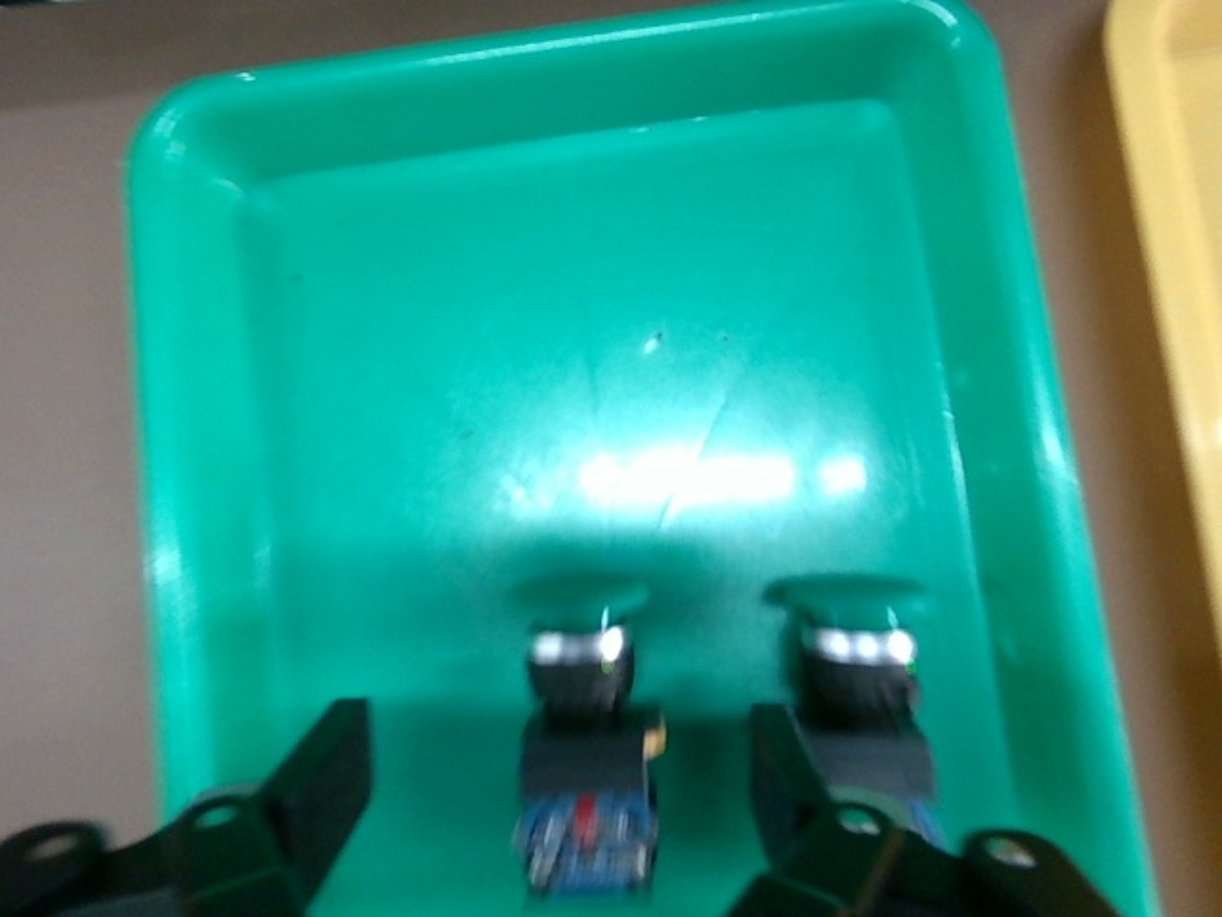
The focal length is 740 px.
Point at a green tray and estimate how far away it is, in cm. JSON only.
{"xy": [480, 287], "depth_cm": 22.9}
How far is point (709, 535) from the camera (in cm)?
21.9
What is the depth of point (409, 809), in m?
0.21
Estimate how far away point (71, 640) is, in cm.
22.1
